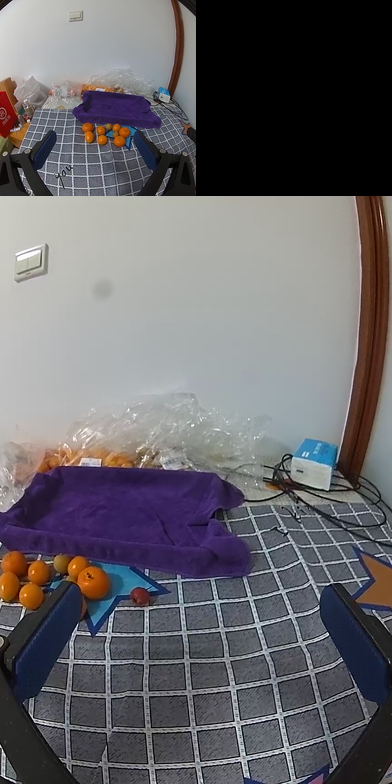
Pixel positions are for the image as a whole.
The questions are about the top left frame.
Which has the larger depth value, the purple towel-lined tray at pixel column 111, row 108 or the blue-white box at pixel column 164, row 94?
blue-white box
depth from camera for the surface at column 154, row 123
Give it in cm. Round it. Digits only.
34
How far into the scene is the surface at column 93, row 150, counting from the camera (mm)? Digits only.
264
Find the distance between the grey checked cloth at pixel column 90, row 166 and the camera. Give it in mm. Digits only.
213
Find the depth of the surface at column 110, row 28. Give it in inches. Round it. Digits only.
18
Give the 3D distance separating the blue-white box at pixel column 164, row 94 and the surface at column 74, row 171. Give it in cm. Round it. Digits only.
67
